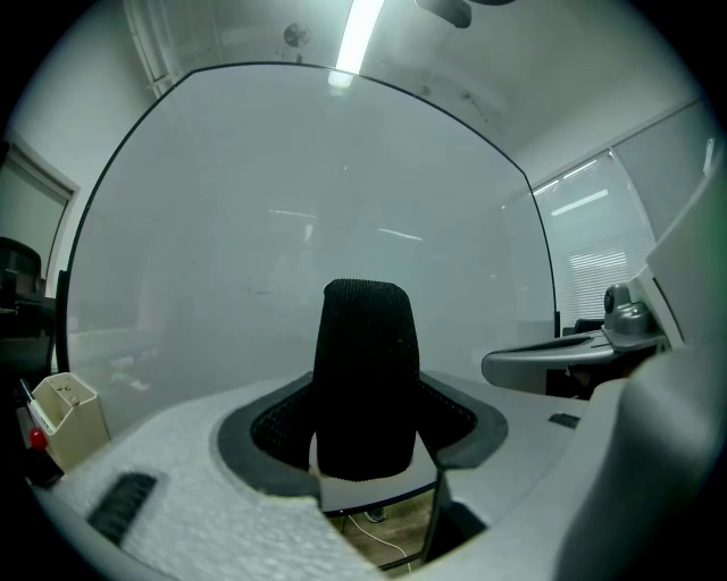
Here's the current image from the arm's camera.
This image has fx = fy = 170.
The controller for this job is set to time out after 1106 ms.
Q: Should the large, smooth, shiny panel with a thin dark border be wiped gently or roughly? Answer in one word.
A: Gently
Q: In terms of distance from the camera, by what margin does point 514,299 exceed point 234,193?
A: 0.136 metres
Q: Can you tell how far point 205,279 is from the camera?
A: 0.131 metres
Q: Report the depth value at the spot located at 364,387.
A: 0.086 metres
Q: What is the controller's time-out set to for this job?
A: The controller's time-out is set to 1106 ms.
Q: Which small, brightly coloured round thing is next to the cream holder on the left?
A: A red ball-shaped object
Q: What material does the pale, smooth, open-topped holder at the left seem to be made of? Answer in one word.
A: Plastic
